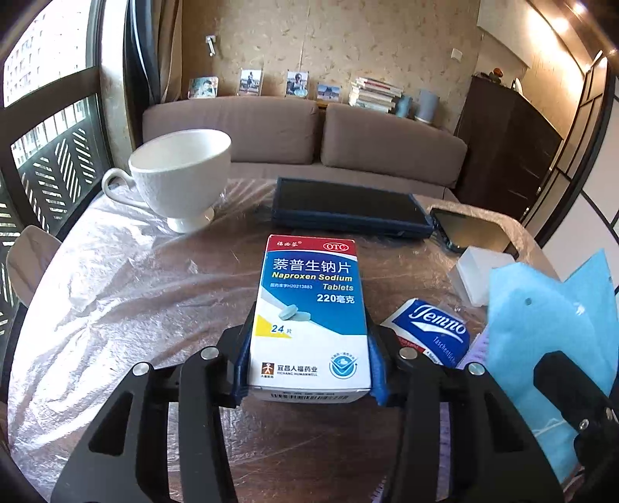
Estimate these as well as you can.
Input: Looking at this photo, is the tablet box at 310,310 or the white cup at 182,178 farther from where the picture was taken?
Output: the white cup
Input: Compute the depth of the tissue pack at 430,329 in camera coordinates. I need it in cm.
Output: 11.7 cm
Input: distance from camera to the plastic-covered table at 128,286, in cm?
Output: 13.5 cm
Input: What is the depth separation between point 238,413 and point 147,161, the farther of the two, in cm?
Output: 5.0 cm
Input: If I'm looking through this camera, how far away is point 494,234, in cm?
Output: 23.9 cm
